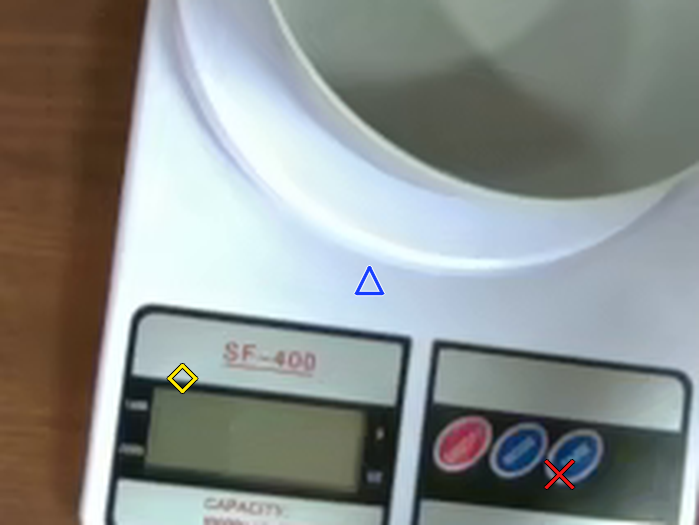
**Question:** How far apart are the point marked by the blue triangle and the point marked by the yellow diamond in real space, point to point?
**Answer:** Just about 0.051 metres.

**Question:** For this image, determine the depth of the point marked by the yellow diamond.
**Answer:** About 0.252 metres from the camera.

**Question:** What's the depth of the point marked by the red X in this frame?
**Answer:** I'd say 0.272 metres.

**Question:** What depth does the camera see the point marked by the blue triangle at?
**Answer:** I'd say 0.264 metres.

